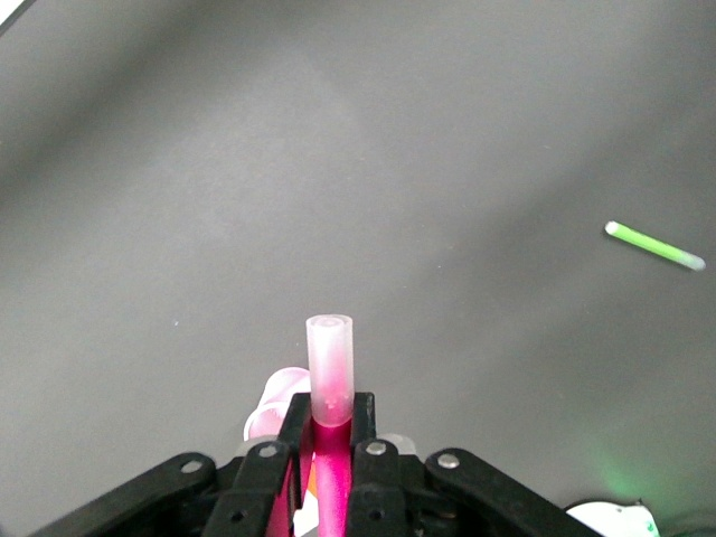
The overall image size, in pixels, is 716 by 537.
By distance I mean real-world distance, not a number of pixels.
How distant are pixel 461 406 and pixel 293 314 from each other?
0.261 m

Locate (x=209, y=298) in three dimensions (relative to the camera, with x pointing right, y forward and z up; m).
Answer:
(-0.195, 0.556, -0.032)

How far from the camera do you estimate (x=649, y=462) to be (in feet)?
2.010

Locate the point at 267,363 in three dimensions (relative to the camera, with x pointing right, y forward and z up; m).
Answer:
(-0.125, 0.578, -0.120)

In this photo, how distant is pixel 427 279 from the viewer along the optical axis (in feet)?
1.799

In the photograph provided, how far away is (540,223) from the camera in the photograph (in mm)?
530

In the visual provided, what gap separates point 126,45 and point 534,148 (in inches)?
18.85

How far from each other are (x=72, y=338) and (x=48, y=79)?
0.318 metres

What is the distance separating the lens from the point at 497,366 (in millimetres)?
577

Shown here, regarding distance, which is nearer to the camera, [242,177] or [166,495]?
[166,495]

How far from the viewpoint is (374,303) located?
1.827 ft

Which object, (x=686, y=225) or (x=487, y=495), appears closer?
(x=487, y=495)

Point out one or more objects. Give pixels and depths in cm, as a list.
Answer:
- pink marker (330,368): 14.4 cm

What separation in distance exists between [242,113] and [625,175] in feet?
1.506

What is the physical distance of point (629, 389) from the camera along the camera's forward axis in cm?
58.5

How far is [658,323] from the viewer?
56.1 centimetres

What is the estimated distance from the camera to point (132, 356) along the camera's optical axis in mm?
576

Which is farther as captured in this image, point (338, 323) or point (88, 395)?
point (88, 395)
